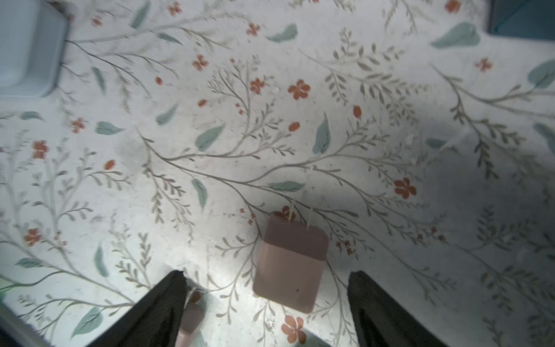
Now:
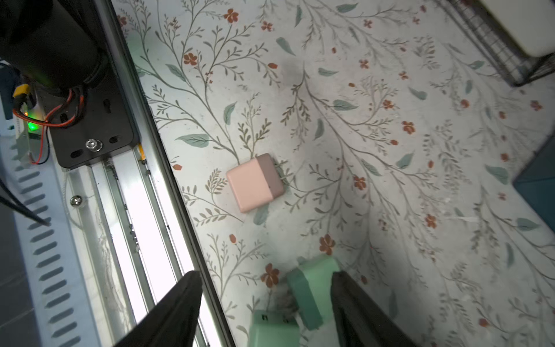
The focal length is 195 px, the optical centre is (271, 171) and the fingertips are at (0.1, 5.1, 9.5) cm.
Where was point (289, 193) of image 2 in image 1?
[214, 300]
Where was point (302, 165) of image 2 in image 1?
[208, 254]
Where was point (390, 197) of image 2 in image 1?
[333, 201]
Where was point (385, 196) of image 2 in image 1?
[325, 206]
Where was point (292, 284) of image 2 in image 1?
out of view
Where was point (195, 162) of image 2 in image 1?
out of view
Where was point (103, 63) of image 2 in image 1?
out of view
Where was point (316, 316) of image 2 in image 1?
out of view
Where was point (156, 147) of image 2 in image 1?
out of view
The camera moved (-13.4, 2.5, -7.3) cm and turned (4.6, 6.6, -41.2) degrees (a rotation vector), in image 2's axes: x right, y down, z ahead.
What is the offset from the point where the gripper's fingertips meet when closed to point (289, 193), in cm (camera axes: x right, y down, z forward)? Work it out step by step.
Same point in image 1: (214, 300)
Lens distortion: small
With the camera's turn undone = (214, 300) rotated by (-4.6, -6.6, 41.2) degrees = (100, 244)
Shift in x = 100 − 289 = -189 px
Pixels from centre = 100 − 271 = -171 px
Depth = (focal length × move right − pixels from centre × move ahead) / shift = (195 × (-13.4) − (-171) × (-7.3)) / (-189) = (-2613 − 1248.3) / (-189) = -3861.3 / (-189) = 20.4 cm
Right of the camera ≈ 1.9 cm
Down from the camera ≈ 2.1 cm
Offset = (right, down, depth) − fingertips = (1.9, 2.1, 20.4) − (0.1, 5.1, 9.5) = (1.8, -3.0, 10.9) cm
If I closed now, would that point be between the fingertips? no
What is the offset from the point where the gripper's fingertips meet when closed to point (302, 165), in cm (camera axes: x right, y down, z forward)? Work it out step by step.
Same point in image 1: (208, 254)
Lens distortion: small
With the camera's turn undone = (208, 254) rotated by (-4.6, -6.6, 41.2) degrees = (133, 201)
Shift in x = 133 − 302 = -169 px
Pixels from centre = 133 − 271 = -138 px
Depth = (focal length × move right − pixels from centre × move ahead) / shift = (195 × (-13.4) − (-138) × (-7.3)) / (-169) = (-2613 − 1007.4) / (-169) = -3620.4 / (-169) = 21.4 cm
Right of the camera = (x − centre x) × depth / focal length = (302 − 271) × 21.4 / 195 = 3.4 cm
Down from the camera = (y − centre y) × depth / focal length = (165 − 171) × 21.4 / 195 = -0.7 cm
Offset = (right, down, depth) − fingertips = (3.4, -0.7, 21.4) − (0.1, 5.1, 9.5) = (3.3, -5.8, 11.9) cm
If I closed now, would that point be between the fingertips? no
